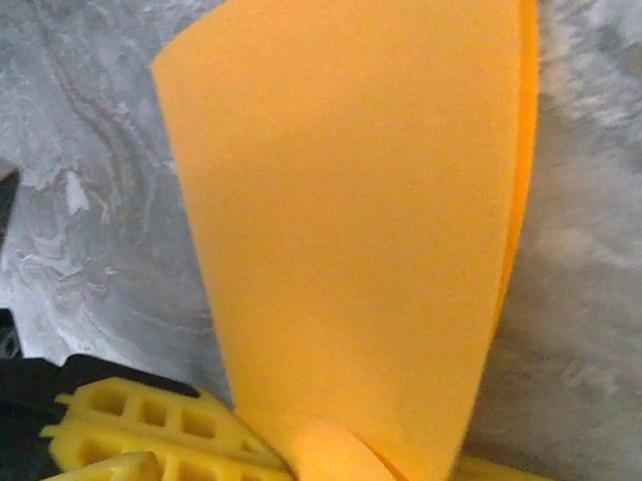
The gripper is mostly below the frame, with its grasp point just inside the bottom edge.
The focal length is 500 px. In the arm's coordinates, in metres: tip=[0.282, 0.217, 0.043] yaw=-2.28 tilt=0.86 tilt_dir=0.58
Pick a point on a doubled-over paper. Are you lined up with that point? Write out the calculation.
Doubled-over paper: at (366, 232)
Where the gripper would land if lowered straight down: (369, 425)
Gap right in the picture ≈ -0.002 m
Gap up in the picture ≈ 0.042 m
Picture right, in the arm's axes = (cos(yaw), sin(yaw)) = (cos(-2.28), sin(-2.28)) = (-0.651, -0.759)
Picture up, in the arm's axes = (-sin(yaw), cos(yaw)) = (0.759, -0.651)
Move = gap right × picture right + gap up × picture up = -0.002 × (-0.651, -0.759) + 0.042 × (0.759, -0.651) = (0.033, -0.026) m
Goal = tip + move = (0.282, 0.217) + (0.033, -0.026) = (0.315, 0.191) m
Distance to move = √(0.033² + (-0.026)²) = 0.042 m
Lined up (within 0.02 m)? 0.042 ≥ 0.02, so no
